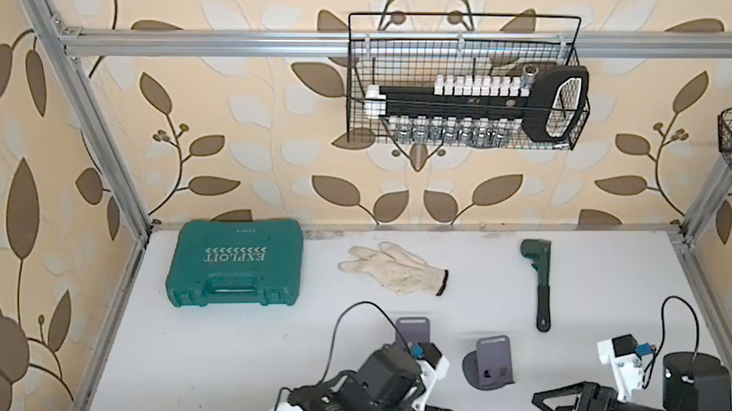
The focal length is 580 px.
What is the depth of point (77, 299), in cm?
102.8
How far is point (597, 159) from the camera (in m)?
1.130
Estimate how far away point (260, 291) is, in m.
1.075
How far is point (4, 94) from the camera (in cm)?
83.3
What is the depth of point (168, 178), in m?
1.169
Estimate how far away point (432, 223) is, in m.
1.257
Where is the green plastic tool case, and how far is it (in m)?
(213, 261), 1.113 m
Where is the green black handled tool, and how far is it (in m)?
(540, 253), 1.165 m
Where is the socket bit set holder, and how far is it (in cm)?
(538, 104), 84.5 cm
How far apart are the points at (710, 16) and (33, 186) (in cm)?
110.6
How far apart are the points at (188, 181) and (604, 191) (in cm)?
85.9
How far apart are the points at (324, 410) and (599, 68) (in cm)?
75.3
